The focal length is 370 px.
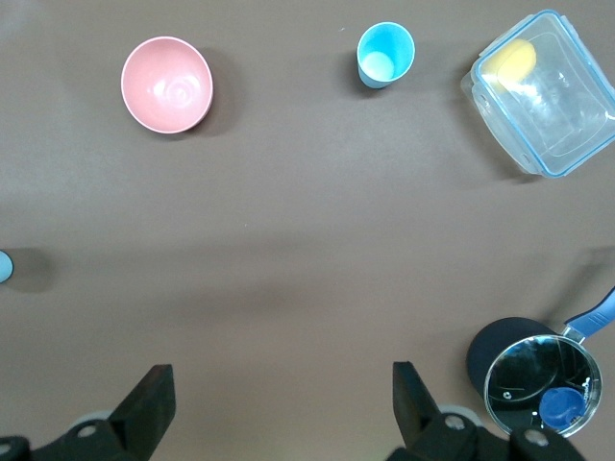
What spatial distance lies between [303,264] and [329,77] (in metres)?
0.298

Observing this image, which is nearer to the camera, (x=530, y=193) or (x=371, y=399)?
(x=530, y=193)

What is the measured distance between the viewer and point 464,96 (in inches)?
22.39

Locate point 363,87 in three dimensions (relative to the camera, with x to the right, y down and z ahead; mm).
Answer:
(83, -222, 571)

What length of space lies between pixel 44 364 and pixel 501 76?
0.884m

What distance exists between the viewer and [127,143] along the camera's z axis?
0.595 metres

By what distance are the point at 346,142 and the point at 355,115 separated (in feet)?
0.141

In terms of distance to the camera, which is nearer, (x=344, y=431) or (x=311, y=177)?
(x=311, y=177)

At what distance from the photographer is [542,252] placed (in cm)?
59.9

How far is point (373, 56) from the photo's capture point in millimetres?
562

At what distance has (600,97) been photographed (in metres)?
0.522

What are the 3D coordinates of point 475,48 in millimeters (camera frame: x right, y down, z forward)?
(250, -278, 557)

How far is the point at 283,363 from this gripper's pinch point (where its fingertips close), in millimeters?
509

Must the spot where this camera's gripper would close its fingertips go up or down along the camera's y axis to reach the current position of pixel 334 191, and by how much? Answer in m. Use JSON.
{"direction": "up", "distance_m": 0.124}

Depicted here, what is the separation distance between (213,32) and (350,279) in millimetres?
443

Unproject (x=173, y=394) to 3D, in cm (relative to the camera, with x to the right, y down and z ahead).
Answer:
(-5.6, 6.7, 15.2)

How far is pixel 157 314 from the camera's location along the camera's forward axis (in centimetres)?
63.8

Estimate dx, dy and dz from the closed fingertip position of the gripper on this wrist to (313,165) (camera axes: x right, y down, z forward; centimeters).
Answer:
(1.7, -16.5, 42.7)

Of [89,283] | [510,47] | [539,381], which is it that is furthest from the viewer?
[89,283]

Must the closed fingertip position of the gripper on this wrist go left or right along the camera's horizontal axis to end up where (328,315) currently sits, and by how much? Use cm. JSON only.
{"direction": "right", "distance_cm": 4.2}

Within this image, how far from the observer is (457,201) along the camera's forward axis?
0.592 metres

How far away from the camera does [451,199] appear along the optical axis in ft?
1.941

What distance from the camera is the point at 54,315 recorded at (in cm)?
64.4

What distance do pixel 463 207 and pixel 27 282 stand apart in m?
0.746

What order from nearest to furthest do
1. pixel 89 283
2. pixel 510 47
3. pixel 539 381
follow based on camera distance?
pixel 510 47, pixel 539 381, pixel 89 283

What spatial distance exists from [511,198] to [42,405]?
2.926 ft
